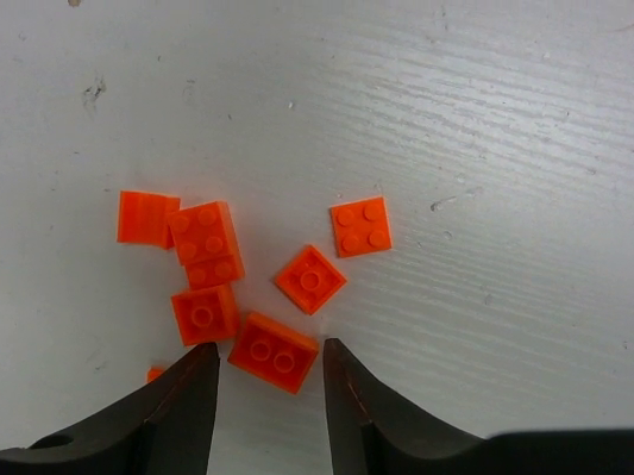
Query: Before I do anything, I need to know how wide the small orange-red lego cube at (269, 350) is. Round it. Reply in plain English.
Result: Maybe 0.02 m.
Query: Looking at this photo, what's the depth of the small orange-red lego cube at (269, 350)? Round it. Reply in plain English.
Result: The depth is 0.14 m.
